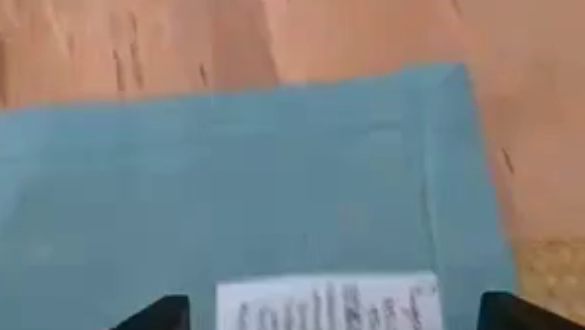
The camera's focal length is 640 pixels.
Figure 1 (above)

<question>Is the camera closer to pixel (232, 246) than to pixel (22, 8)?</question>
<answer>Yes</answer>
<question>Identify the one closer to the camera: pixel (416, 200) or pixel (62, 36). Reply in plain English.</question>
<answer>The nearer one is pixel (416, 200).</answer>
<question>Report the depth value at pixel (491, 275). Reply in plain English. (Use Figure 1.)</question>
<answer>Estimated at 11.7cm.</answer>
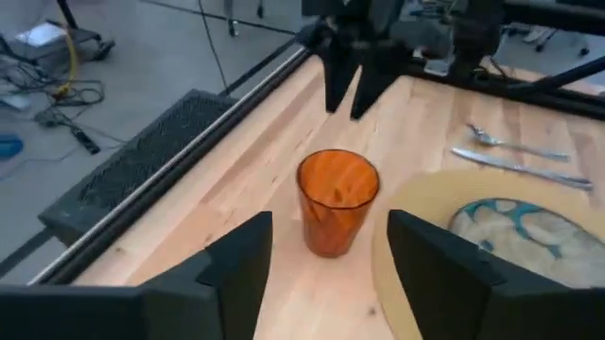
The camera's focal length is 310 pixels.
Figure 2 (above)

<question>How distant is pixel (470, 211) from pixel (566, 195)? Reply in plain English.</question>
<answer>They're about 19.0cm apart.</answer>
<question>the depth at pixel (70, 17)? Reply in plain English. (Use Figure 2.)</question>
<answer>Somewhere near 249.1cm.</answer>
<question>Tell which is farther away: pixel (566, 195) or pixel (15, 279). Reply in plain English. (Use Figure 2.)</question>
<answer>Pixel (15, 279), I'd say.</answer>
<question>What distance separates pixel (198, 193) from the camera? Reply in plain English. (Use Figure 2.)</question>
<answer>Looks like 45.0cm.</answer>
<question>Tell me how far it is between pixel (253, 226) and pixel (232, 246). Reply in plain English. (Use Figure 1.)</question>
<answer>Roughly 0.6cm in a straight line.</answer>
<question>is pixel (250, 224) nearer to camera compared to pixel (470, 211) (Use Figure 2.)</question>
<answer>Yes</answer>
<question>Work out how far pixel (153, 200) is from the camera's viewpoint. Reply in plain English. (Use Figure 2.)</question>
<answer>Roughly 43.5cm from the viewpoint.</answer>
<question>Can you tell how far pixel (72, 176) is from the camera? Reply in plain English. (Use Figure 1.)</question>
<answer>Close to 13.6cm.</answer>
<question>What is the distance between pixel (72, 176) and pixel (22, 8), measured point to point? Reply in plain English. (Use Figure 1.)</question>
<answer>Looks like 5.6cm.</answer>
